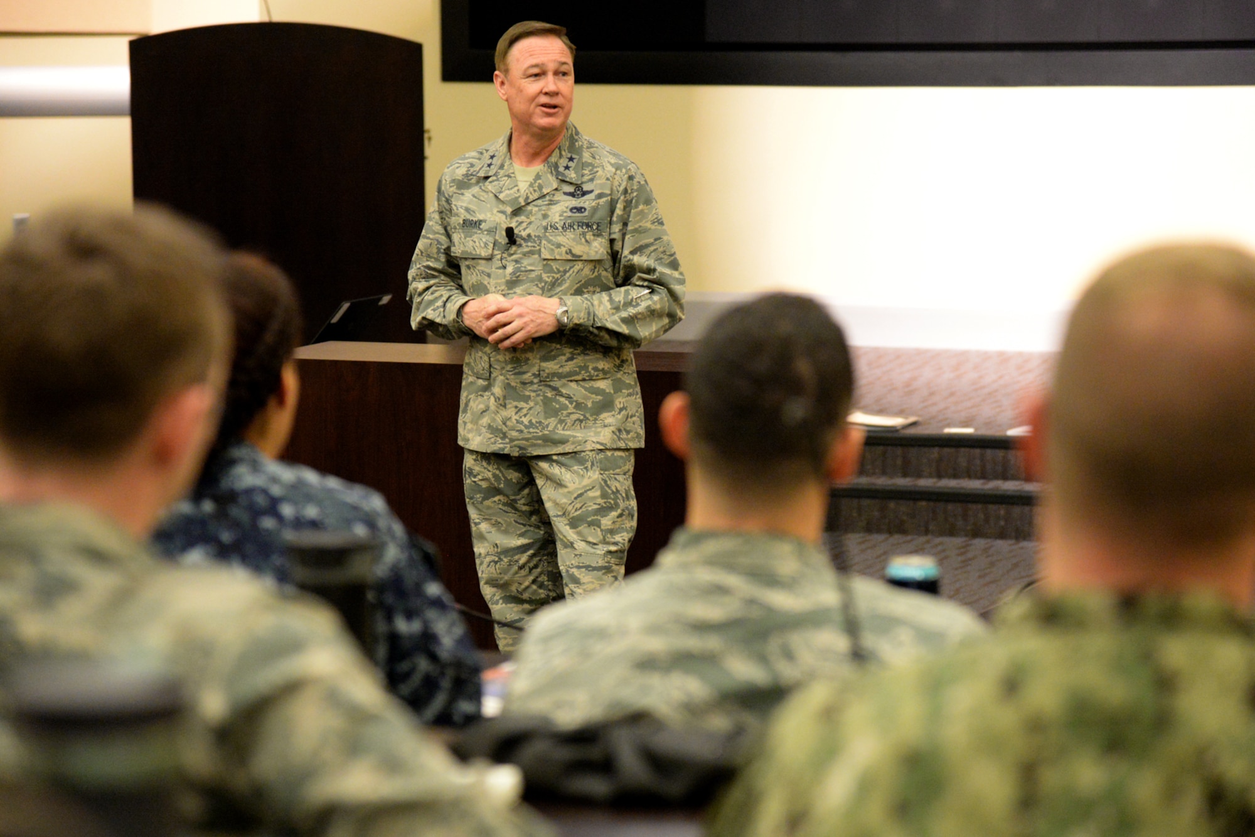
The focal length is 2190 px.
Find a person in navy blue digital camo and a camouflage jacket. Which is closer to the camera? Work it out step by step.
Person in navy blue digital camo: at (315, 500), depth ≈ 308.1 cm
Camouflage jacket: at (715, 635), depth ≈ 270.7 cm
Compare the depths: 270.7 < 308.1
Closer to the camera: camouflage jacket
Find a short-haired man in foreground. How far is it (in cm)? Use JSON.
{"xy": [734, 550], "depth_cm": 278.2}
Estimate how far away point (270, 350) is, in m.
3.16
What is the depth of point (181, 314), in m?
2.39
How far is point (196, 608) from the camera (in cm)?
229.6
